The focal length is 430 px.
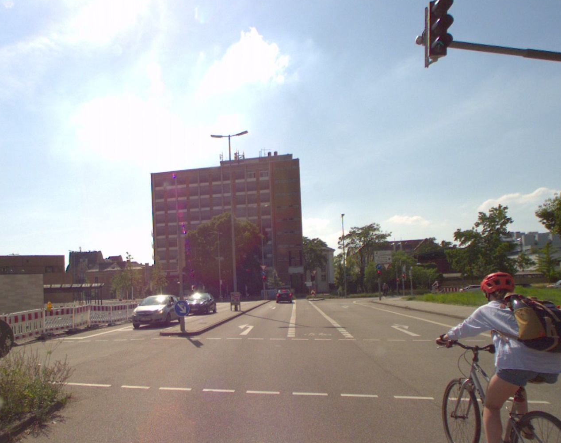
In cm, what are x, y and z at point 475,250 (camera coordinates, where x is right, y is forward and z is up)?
(3345, 8560, -580)

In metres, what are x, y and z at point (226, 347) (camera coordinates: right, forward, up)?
(-1.48, 11.23, -3.36)

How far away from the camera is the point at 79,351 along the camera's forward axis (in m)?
10.5

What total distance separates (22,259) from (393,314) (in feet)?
159

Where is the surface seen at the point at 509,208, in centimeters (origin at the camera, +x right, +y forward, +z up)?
(3997, 8944, 141)

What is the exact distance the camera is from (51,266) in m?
53.9

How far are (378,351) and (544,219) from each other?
148 feet

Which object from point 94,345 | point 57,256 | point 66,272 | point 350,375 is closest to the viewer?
point 350,375

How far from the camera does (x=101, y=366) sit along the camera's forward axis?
26.4 ft

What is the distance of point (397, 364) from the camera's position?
29.6 ft

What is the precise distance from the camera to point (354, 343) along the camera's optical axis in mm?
12215

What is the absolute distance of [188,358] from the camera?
9.23 metres

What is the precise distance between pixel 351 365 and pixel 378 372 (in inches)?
30.9

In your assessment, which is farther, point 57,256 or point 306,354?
point 57,256

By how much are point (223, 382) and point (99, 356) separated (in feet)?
14.1

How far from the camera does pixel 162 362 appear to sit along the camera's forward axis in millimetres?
8866

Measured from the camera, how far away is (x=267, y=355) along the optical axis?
9849 millimetres

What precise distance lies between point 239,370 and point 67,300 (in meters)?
45.7

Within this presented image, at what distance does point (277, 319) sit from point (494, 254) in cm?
7416

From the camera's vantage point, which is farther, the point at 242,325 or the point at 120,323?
the point at 120,323

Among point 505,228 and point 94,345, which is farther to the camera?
point 505,228

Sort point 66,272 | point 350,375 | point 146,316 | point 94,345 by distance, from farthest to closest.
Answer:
point 66,272, point 146,316, point 94,345, point 350,375

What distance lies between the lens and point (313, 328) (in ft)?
55.1
